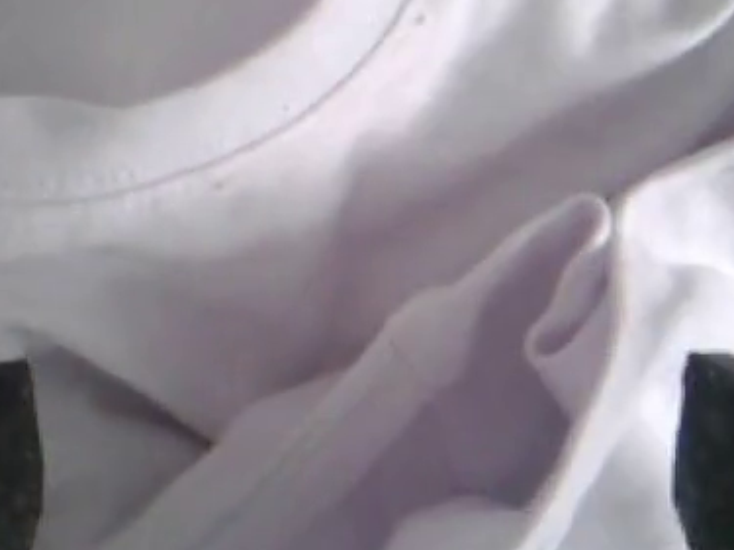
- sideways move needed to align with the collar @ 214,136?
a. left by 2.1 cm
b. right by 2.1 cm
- a
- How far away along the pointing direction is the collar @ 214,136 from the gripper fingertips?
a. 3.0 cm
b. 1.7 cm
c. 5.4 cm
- a
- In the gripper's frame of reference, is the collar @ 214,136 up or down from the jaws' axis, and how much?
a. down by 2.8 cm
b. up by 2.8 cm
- b
